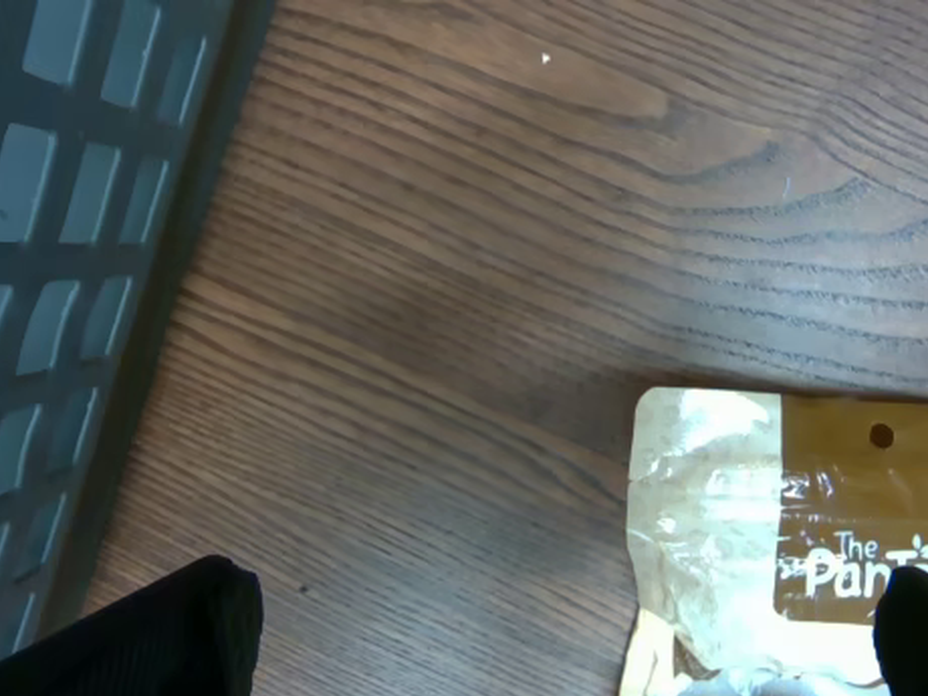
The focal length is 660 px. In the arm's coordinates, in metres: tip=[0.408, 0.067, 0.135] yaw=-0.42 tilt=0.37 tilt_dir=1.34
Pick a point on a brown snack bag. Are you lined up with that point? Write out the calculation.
Brown snack bag: pixel (801, 493)
Where the gripper would land: (584, 422)
Offset right in the picture ≈ 0.064 m
Offset up in the picture ≈ -0.011 m
Picture right, in the arm's axes = (cos(yaw), sin(yaw)) = (cos(-0.42), sin(-0.42)) = (0.913, -0.408)
Picture up, in the arm's axes = (-sin(yaw), cos(yaw)) = (0.408, 0.913)
Move = offset right × picture right + offset up × picture up = 0.064 × (0.913, -0.408) + (-0.011) × (0.408, 0.913) = (0.054, -0.036) m
Goal = tip + move = (0.408, 0.067) + (0.054, -0.036) = (0.462, 0.031) m
Length of the move = √(0.054² + (-0.036)²) = 0.065 m
Lined up (within 0.02 m)? 0.065 ≥ 0.02, so no
